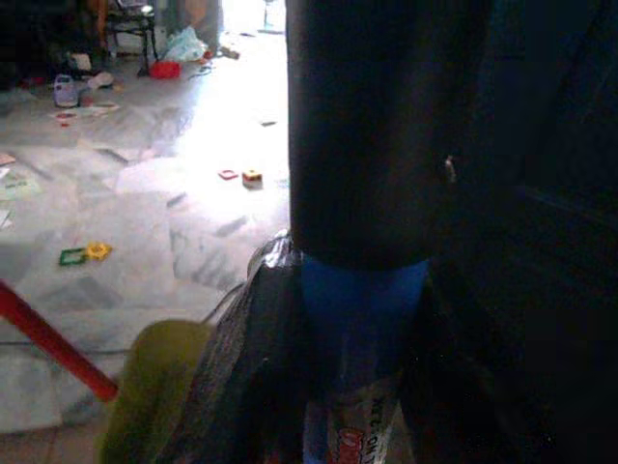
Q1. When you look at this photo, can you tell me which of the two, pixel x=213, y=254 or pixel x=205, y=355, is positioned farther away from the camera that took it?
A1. Pixel x=213, y=254.

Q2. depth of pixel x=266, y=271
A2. About 7.2 centimeters.

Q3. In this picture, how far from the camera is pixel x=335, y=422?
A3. About 8.2 centimeters.

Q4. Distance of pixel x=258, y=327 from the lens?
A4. About 6.1 centimeters.

